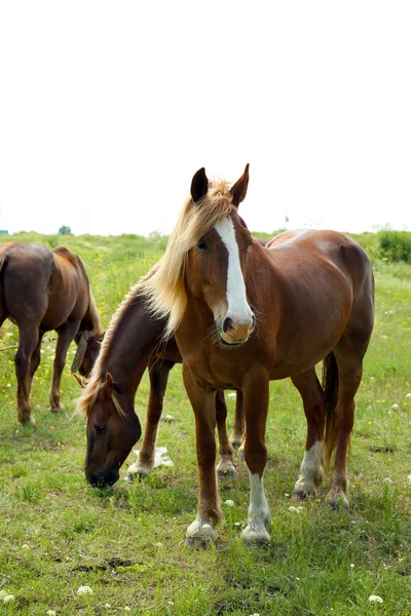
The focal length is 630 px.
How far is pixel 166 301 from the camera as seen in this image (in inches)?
148

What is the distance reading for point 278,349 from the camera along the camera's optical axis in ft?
13.8

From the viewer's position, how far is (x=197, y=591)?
333 centimetres

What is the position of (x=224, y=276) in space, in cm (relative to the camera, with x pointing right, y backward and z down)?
(10, -337, -17)

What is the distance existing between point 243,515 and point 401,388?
4355mm

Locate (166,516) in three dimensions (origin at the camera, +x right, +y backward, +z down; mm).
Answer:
(-273, -4484, 1483)

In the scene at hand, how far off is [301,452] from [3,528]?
2.87m

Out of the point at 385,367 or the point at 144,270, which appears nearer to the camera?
the point at 385,367

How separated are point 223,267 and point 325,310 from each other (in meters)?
1.36

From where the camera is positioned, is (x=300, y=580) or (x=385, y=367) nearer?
(x=300, y=580)

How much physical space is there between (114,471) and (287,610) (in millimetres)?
2089

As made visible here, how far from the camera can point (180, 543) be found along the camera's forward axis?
4.02 metres

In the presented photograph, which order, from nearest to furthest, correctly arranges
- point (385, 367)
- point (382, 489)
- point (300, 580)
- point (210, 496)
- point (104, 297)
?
1. point (300, 580)
2. point (210, 496)
3. point (382, 489)
4. point (385, 367)
5. point (104, 297)

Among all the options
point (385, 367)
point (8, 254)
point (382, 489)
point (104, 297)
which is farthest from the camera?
point (104, 297)

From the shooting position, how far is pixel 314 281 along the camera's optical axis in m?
4.55

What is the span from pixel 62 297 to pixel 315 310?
426cm

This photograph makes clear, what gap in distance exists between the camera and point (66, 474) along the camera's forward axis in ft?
17.2

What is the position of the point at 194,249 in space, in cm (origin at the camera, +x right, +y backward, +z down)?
(-6, -357, -33)

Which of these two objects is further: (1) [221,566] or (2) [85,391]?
(2) [85,391]

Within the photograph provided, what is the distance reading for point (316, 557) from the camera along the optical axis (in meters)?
3.79

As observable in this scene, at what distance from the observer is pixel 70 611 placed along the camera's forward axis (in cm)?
319

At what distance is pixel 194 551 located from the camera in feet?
12.8

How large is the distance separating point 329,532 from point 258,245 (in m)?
1.93
